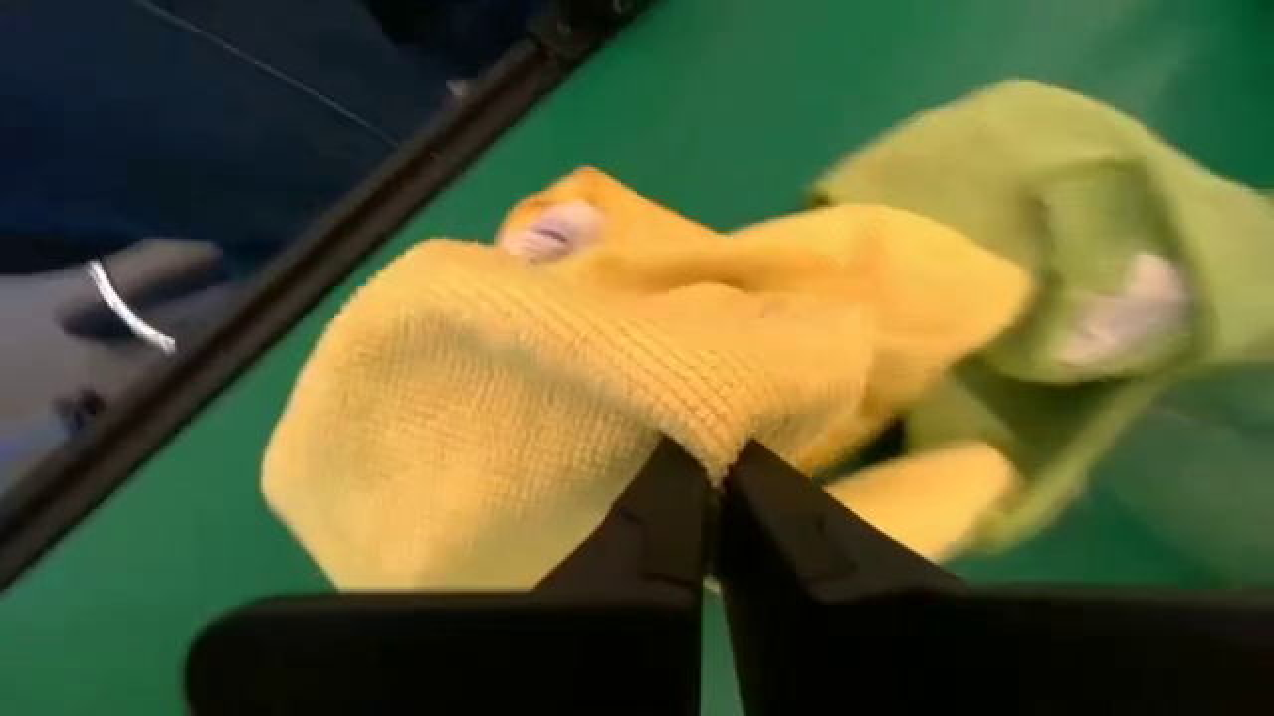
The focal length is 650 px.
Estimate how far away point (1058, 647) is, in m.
0.034
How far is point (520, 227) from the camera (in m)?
0.206
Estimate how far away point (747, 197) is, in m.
0.226
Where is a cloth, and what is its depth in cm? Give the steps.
Position in the image: (1024, 166)
Edges: (929, 111), (1148, 402)
Apparent size = √((1148 - 929)² + (402 - 111)²) = 364 px
Actual size ≈ 11.0 cm
Depth = focal length × actual size / apparent size = 650 × 11.0 / 364 = 19.6 cm
